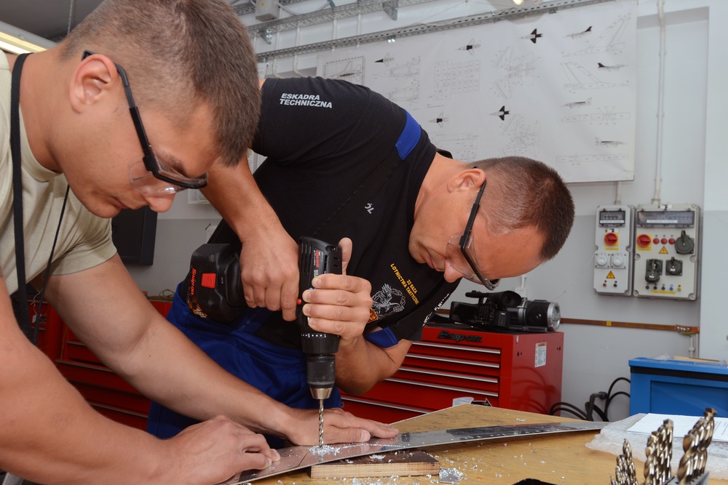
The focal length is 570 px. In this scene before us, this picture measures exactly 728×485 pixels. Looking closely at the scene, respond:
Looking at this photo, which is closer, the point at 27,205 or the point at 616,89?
the point at 27,205

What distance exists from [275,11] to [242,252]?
3674 millimetres

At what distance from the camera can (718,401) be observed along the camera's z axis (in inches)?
92.7

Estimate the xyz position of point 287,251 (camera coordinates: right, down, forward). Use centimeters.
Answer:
(-17, 2, 123)

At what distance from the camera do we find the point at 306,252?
1.20m

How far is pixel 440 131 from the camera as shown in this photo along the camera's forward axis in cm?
374

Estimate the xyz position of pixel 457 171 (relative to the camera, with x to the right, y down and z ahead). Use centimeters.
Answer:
(24, -18, 148)

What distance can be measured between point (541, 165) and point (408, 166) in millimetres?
341

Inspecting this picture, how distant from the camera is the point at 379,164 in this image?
4.74 ft

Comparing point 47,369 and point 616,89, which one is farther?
point 616,89

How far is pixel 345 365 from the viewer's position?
4.75 ft

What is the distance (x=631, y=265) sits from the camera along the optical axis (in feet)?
10.3

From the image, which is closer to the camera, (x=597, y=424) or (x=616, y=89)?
(x=597, y=424)

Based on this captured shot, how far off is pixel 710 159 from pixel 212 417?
2848mm

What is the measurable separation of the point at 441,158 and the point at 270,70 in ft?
11.4

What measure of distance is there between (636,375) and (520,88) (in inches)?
72.4

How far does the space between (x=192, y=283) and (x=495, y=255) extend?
2.46ft

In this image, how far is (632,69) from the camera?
10.3 ft

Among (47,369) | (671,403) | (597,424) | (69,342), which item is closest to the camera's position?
(47,369)

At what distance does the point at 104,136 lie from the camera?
83cm

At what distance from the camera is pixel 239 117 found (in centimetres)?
89

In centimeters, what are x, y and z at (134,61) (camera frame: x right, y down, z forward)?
(-33, -26, 83)

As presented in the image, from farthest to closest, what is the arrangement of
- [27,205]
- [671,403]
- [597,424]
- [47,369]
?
1. [671,403]
2. [597,424]
3. [27,205]
4. [47,369]
